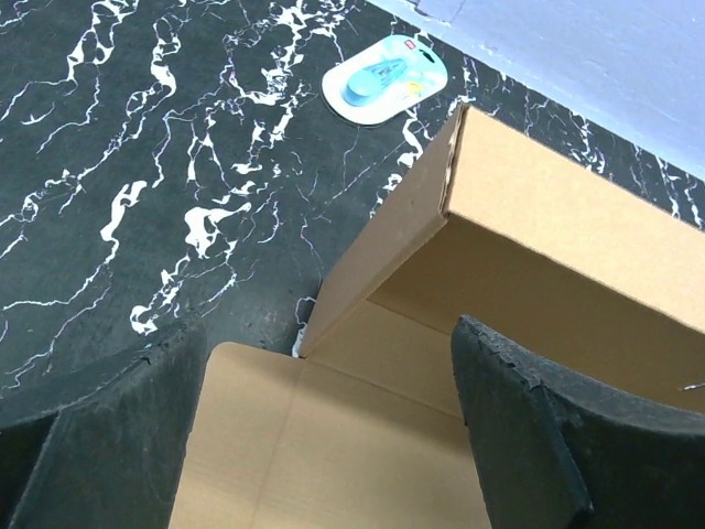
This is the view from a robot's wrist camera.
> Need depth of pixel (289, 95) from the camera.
0.414m
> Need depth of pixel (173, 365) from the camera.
0.118m
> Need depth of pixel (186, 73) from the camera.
0.382m
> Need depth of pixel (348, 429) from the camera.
0.301m
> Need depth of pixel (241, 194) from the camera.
0.350m
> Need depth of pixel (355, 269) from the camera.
0.261m
